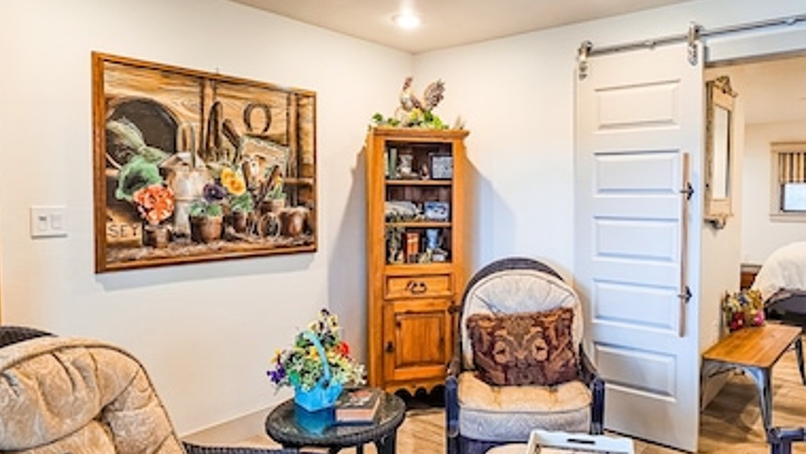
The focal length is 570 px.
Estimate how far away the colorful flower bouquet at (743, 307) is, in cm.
382.0
